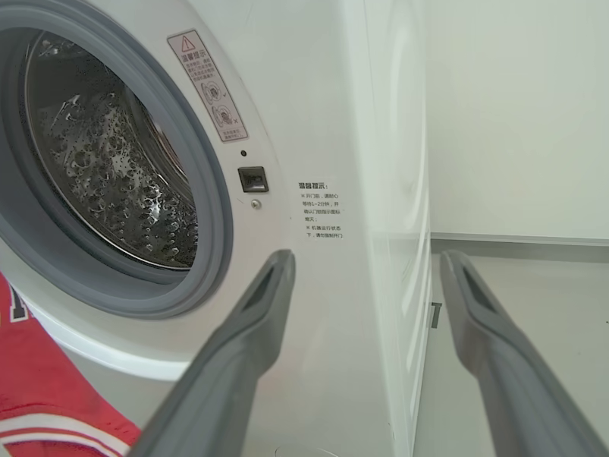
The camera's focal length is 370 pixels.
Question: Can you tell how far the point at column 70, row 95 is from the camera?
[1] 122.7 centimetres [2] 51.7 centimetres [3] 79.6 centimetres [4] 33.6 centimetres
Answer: 2

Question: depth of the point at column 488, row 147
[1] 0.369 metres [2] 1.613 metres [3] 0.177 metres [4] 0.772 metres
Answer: 4

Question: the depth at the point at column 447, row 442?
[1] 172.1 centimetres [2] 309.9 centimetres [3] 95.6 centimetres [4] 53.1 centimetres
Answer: 4

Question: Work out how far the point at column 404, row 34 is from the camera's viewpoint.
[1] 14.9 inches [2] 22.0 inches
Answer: 1

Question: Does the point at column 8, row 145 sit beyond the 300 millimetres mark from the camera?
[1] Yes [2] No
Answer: 1

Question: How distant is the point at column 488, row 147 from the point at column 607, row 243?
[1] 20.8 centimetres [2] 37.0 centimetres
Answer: 2

